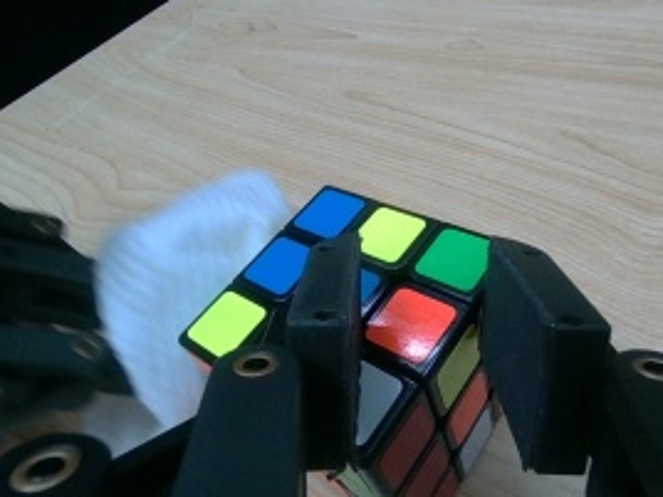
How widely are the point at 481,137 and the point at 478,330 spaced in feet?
0.501

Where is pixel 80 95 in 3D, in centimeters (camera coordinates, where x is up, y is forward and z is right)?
(10.8, 39.5, -17.7)

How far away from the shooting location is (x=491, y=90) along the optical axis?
0.251 m

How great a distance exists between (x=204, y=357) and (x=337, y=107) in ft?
0.678

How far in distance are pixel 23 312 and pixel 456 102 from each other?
0.644 ft

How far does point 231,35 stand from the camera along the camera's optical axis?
0.391 meters

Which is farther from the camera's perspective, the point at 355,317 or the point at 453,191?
the point at 453,191

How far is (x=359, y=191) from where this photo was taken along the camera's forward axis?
229 mm

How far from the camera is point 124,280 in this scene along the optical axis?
139mm

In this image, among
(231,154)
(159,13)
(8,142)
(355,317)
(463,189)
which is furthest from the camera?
(159,13)

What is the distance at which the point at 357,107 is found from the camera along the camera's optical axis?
0.275m

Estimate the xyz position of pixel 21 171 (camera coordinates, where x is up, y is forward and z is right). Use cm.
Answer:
(4.6, 33.8, -18.6)

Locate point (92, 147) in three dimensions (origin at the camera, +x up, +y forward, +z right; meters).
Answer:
(0.060, 0.333, -0.142)

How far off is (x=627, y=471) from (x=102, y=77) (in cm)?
42.5

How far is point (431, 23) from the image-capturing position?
1.034 feet

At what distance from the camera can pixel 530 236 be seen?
185 millimetres

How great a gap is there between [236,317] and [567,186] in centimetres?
14.6

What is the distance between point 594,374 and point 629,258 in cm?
11.5

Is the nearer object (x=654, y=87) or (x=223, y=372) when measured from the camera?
(x=223, y=372)

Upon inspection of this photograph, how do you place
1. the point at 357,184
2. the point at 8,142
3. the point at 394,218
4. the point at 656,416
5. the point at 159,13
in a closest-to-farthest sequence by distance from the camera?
the point at 656,416
the point at 394,218
the point at 357,184
the point at 8,142
the point at 159,13

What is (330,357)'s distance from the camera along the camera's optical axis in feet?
0.235

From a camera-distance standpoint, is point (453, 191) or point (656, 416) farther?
point (453, 191)

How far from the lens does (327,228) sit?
0.390 ft
